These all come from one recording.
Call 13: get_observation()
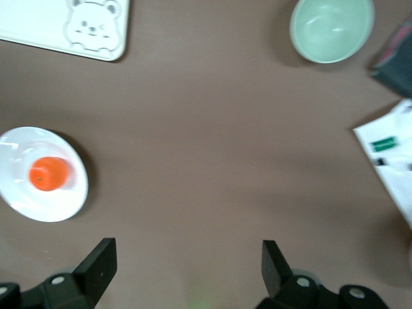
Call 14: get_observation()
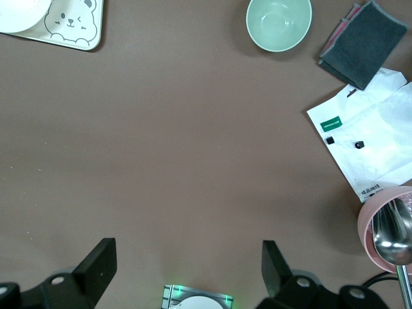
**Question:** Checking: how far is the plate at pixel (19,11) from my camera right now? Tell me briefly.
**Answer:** 531 mm from the camera.

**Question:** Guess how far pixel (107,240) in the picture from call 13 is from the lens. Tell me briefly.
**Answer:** 144 mm from the camera.

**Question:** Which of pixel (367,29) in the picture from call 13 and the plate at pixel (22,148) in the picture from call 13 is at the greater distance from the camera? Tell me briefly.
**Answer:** The plate at pixel (22,148) in the picture from call 13 is the more distant one.

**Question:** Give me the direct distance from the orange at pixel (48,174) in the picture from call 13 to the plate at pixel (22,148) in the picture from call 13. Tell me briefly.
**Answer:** My estimate is 111 mm.

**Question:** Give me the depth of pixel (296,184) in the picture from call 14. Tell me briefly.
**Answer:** 595 mm.

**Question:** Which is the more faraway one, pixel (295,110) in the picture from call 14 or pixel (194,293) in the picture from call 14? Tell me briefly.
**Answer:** That would be pixel (194,293) in the picture from call 14.

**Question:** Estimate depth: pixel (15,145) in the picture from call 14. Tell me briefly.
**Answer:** About 612 mm from the camera.

